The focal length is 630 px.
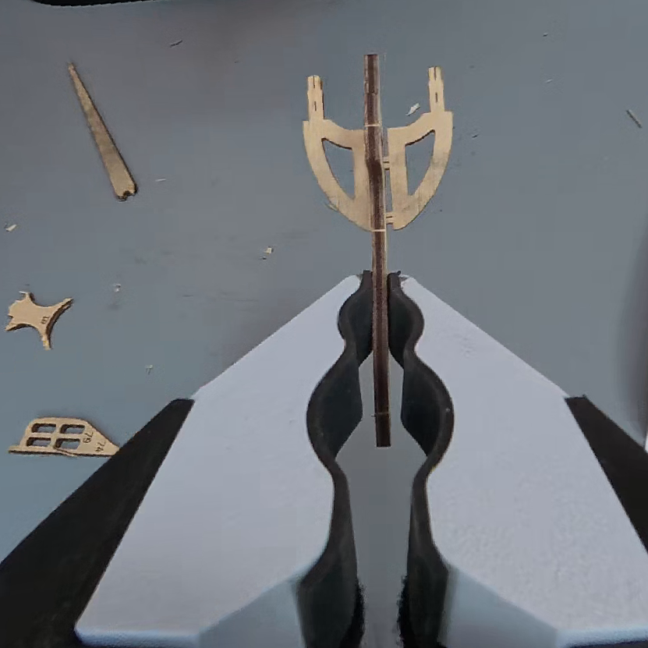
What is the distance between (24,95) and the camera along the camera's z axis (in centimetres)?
32.8

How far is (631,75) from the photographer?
22.9cm

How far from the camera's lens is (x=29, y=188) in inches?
11.56

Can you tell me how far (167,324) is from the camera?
0.24m

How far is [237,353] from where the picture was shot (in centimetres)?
22.2

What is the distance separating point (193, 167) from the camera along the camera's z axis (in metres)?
0.27

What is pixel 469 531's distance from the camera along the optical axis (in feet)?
0.24

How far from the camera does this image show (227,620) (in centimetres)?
6.6
